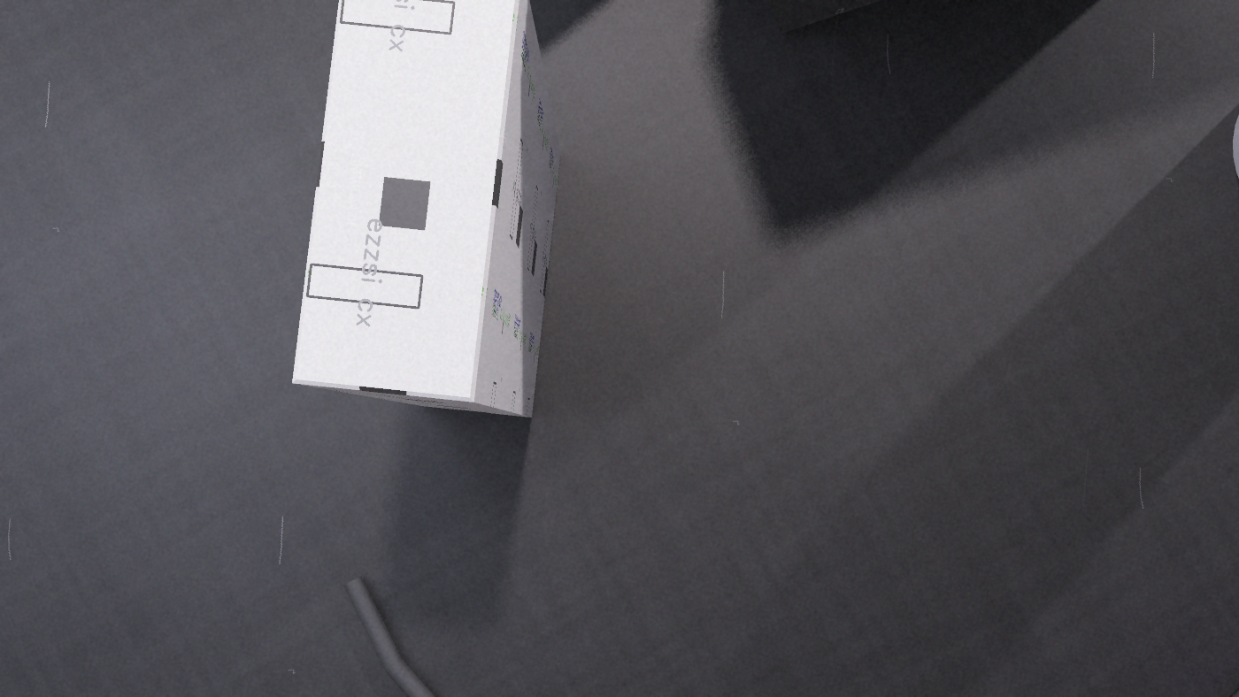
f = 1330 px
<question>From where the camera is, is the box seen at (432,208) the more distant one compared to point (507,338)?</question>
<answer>No</answer>
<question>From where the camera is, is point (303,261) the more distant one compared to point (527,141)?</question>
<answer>Yes</answer>
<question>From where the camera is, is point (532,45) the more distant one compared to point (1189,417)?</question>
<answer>No</answer>
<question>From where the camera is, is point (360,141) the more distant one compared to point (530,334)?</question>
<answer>No</answer>
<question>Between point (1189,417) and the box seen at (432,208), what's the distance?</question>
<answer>28.0 cm</answer>
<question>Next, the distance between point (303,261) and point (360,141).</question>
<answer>17.7 cm</answer>
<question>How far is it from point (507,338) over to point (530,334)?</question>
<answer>7.0 cm</answer>
